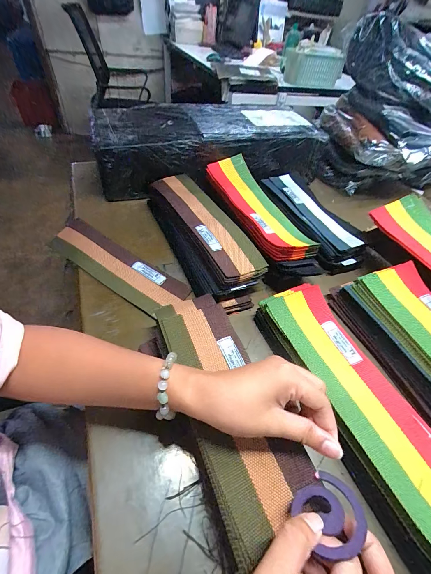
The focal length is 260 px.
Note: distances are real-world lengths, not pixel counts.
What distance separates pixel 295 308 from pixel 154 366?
0.210m

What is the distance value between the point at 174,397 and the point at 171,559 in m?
0.143

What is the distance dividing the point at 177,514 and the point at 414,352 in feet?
1.059

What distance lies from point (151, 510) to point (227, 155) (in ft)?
1.920

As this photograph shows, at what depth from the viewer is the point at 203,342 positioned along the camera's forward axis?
307 mm

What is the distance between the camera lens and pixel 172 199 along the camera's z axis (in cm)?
49.9

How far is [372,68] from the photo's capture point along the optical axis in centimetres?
59.0

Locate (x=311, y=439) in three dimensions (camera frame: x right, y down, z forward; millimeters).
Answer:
(77, 123, 213)

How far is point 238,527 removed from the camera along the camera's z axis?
0.203m

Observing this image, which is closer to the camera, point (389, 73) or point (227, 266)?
point (227, 266)

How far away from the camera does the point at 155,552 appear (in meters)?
0.230

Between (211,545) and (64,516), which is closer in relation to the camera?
(211,545)

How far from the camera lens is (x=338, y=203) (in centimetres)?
71.2

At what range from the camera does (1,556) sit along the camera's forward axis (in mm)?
257

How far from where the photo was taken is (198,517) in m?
0.247

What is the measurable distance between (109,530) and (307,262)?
1.323ft

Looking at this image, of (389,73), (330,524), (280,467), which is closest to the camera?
(330,524)

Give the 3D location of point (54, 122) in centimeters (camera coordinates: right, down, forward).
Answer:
(-32.4, -33.1, 53.4)

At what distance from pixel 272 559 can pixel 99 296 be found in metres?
0.361

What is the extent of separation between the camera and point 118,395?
0.807 feet

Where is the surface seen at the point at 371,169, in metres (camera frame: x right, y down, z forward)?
(0.358, -0.270, 0.609)

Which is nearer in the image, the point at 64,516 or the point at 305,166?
the point at 64,516

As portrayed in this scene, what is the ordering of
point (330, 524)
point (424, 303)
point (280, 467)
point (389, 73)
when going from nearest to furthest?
1. point (330, 524)
2. point (280, 467)
3. point (424, 303)
4. point (389, 73)
